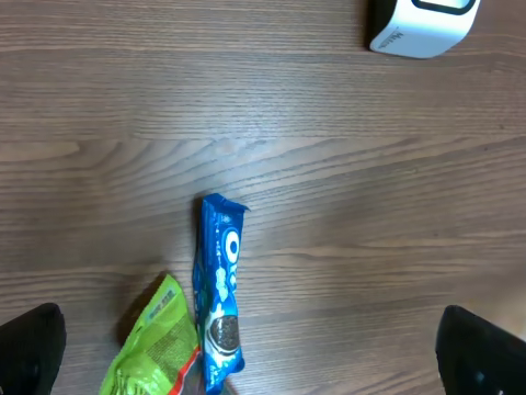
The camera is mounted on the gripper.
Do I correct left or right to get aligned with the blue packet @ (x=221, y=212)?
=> left
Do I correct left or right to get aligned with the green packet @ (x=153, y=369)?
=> left
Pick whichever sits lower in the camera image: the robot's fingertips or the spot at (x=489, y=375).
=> the spot at (x=489, y=375)
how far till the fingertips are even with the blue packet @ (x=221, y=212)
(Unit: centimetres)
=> about 23 centimetres
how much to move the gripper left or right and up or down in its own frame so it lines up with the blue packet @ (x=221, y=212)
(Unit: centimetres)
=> left: 2 centimetres, then down: 9 centimetres
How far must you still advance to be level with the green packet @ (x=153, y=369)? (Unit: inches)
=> about 5 inches
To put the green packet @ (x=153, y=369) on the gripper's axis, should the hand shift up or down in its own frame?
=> down
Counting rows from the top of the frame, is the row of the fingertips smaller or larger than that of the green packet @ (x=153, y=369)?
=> smaller
